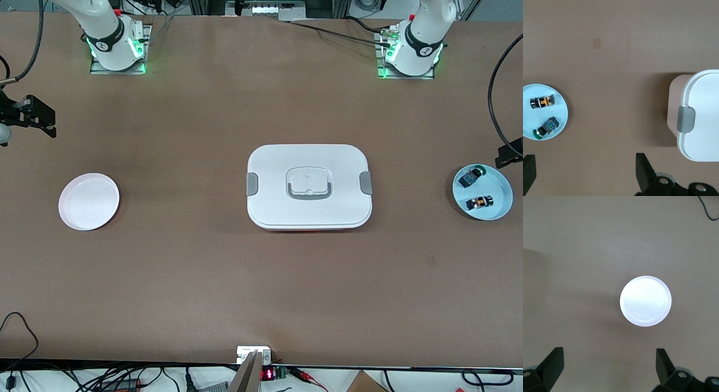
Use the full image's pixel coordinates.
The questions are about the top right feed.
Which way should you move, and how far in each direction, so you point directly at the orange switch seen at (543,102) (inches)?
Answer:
6.0 to the left and 0.1 up
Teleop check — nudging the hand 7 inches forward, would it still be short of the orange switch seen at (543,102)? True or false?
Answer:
true
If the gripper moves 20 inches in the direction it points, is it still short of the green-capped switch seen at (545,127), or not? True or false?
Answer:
false
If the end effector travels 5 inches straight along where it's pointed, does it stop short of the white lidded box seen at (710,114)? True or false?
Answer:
true
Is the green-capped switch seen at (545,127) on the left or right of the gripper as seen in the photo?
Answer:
left
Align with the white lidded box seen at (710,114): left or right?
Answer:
right
